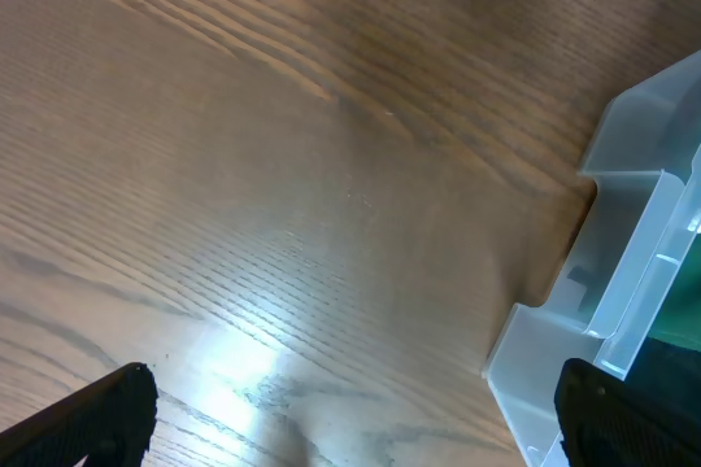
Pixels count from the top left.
The lateral move that lines the hand up with the container near [674, 127] is 190 mm right.
Along where the gripper points, the separation between its tips and the container near [674, 127] is 174 mm.
The tool-frame vertical offset from the gripper line to the container near [674, 127] comes out to 21 mm up.
